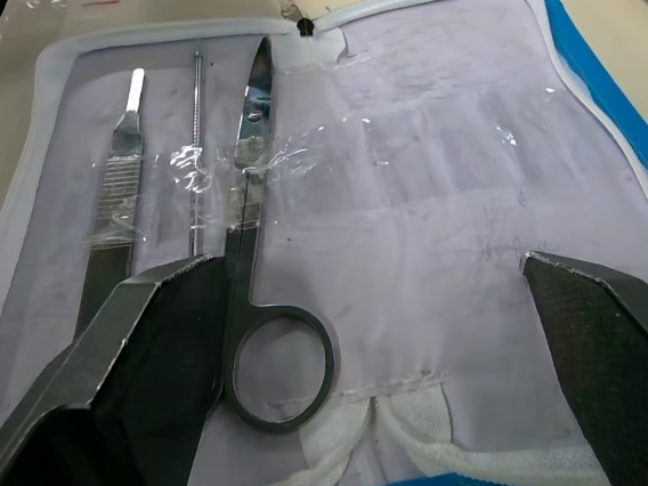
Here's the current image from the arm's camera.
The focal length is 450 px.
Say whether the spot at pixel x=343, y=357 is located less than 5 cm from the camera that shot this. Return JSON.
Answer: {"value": false}
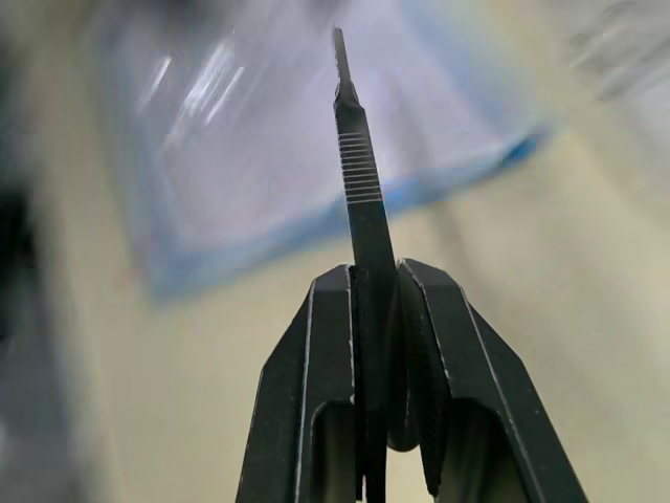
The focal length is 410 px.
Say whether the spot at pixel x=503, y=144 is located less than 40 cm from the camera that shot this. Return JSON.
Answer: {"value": true}
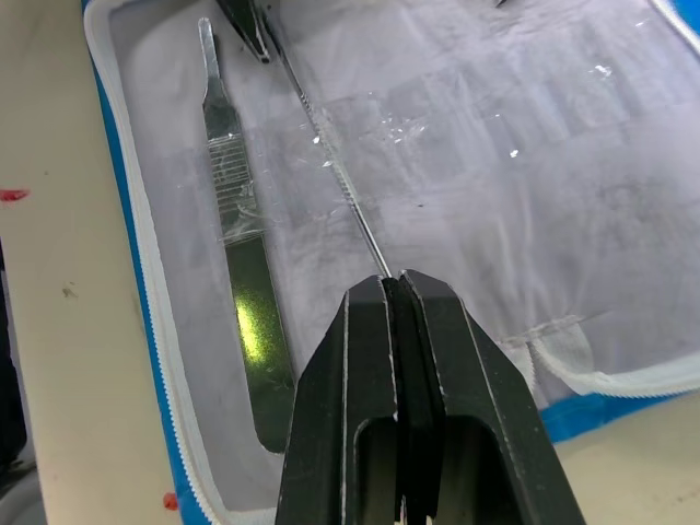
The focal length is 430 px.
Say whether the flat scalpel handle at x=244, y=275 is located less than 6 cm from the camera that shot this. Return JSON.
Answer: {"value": false}
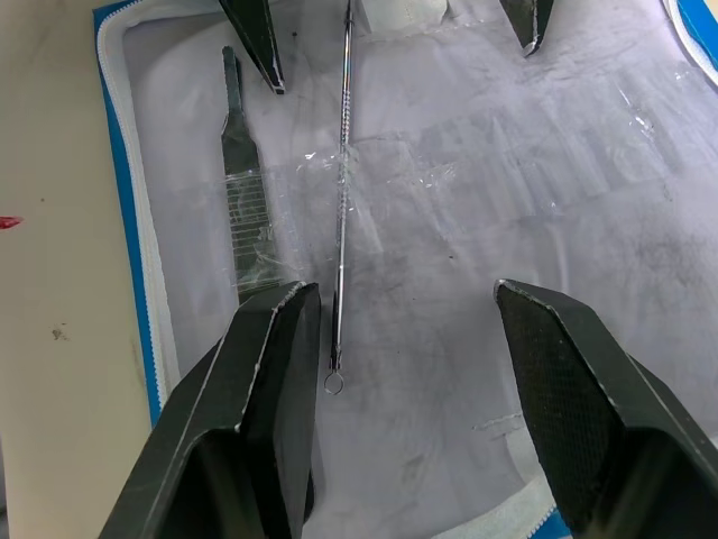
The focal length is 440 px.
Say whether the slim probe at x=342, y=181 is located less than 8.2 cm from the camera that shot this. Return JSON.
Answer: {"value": false}
